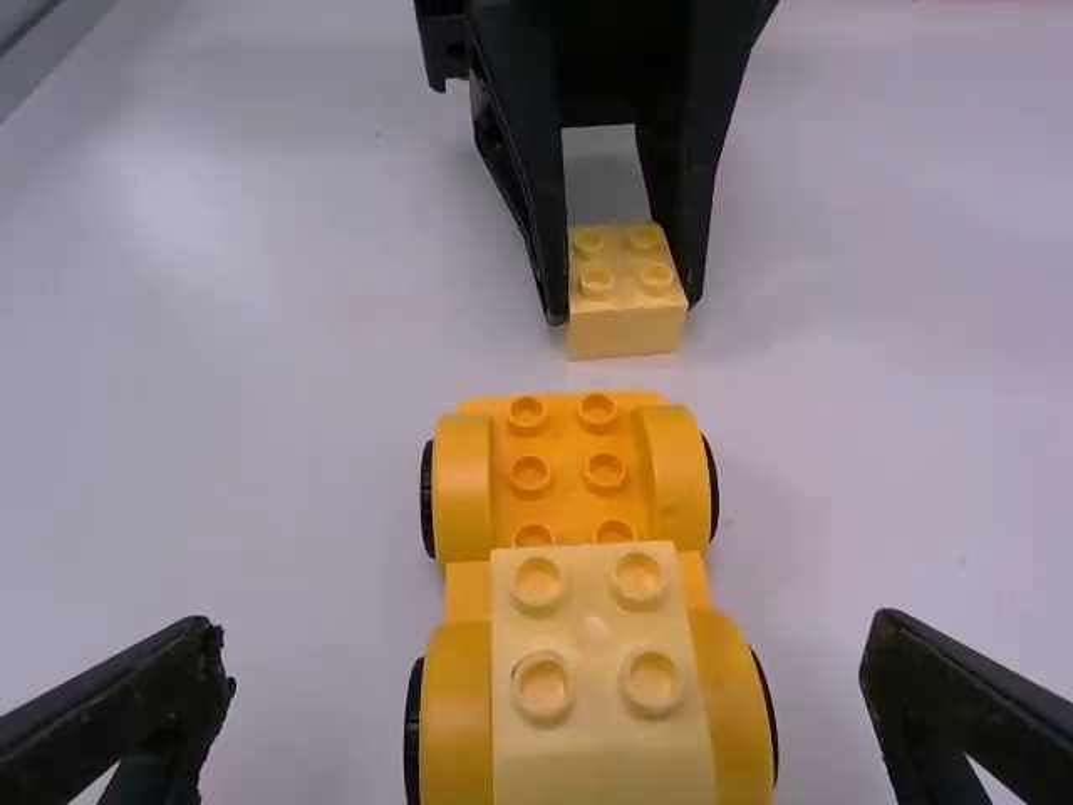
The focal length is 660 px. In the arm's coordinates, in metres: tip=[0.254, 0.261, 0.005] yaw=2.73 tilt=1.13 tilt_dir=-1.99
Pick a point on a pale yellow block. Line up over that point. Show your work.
Pale yellow block: pixel (596, 673)
Going straight down, the gripper lands at: (543, 664)
Gap right in the image ≈ 0.008 m
Gap up in the image ≈ -0.001 m
Image right, in the arm's axes = (cos(yaw), sin(yaw)) = (cos(2.73), sin(2.73)) = (-0.916, 0.400)
Image up, in the arm's axes = (-sin(yaw), cos(yaw)) = (-0.400, -0.916)
Move = gap right × image right + gap up × image up = 0.008 × (-0.916, 0.400) + (-0.001) × (-0.400, -0.916) = (-0.007, 0.004) m
Goal = tip + move = (0.254, 0.261) + (-0.007, 0.004) = (0.247, 0.265) m
Distance to move = √((-0.007)² + 0.004²) = 0.008 m
Lined up already (within 0.02 m)? 0.008 < 0.02, so yes
